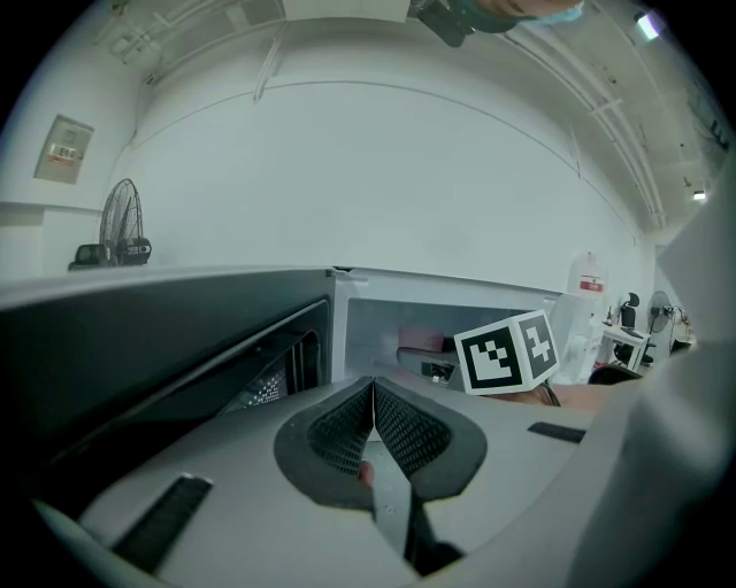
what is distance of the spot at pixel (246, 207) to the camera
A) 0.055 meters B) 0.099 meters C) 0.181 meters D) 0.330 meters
D) 0.330 meters
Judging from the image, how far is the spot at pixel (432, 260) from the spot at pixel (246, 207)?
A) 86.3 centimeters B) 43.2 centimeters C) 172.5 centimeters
B) 43.2 centimeters
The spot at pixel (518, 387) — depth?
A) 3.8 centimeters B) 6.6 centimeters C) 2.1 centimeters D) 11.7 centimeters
D) 11.7 centimeters
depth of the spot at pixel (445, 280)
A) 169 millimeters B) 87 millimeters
A) 169 millimeters
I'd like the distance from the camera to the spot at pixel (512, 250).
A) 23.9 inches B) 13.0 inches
B) 13.0 inches
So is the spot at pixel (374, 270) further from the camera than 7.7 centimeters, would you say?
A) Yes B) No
A) Yes
